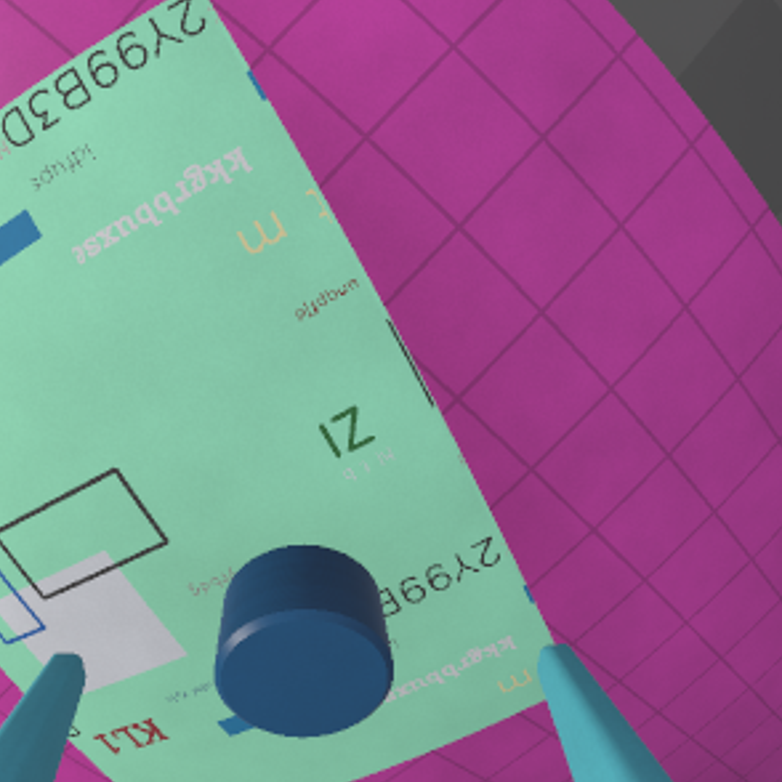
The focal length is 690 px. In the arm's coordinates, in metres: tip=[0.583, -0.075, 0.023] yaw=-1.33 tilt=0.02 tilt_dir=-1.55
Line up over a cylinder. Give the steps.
Cylinder: at (304, 642)
Going straight down, the gripper lands at: (310, 642)
Offset right in the picture: about -0.001 m
Offset up in the picture: about 0.000 m
Picture right, in the arm's axes = (cos(yaw), sin(yaw)) = (cos(-1.33), sin(-1.33)) = (0.238, -0.971)
Picture up, in the arm's axes = (-sin(yaw), cos(yaw)) = (0.971, 0.238)
Move = offset right * picture right + offset up * picture up = -0.001 * (0.238, -0.971) + 0.000 * (0.971, 0.238) = (0.000, 0.001) m
New position = tip + move = (0.583, -0.075) + (0.000, 0.001) = (0.583, -0.074) m
Distance to move = sqrt(0.000^2 + 0.001^2) = 0.001 m
Lined up before the move (within 0.02 m)? 0.001 < 0.02, so yes
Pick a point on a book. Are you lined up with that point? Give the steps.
Book: at (155, 418)
Going straight down, the gripper lands at: (310, 642)
Offset right in the picture: about -0.029 m
Offset up in the picture: about 0.036 m
Picture right, in the arm's axes = (cos(yaw), sin(yaw)) = (cos(-1.33), sin(-1.33)) = (0.238, -0.971)
Picture up, in the arm's axes = (-sin(yaw), cos(yaw)) = (0.971, 0.238)
Move = offset right * picture right + offset up * picture up = -0.029 * (0.238, -0.971) + 0.036 * (0.971, 0.238) = (0.028, 0.037) m
New position = tip + move = (0.583, -0.075) + (0.028, 0.037) = (0.611, -0.038) m
Distance to move = sqrt(0.028^2 + 0.037^2) = 0.046 m
Lined up (within 0.02 m)? 0.046 >= 0.02, so no
